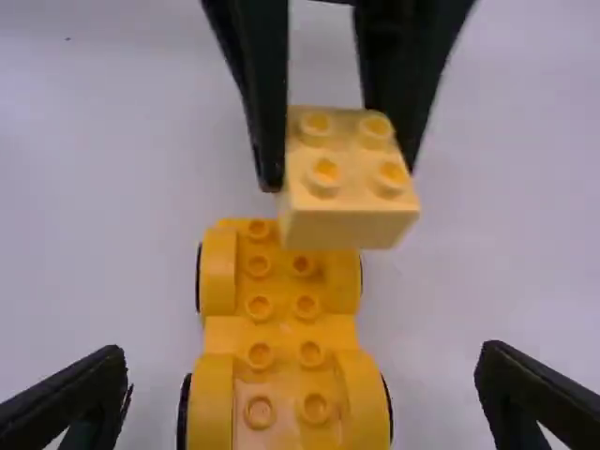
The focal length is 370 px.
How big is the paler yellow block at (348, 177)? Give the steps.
Real size ≈ 3.8 cm
Edges: (348, 110), (348, 247)
Size in pixels = 247 - 110 = 137 px
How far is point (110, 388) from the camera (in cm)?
8.8
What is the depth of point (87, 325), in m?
0.14
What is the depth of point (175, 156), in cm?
19.1
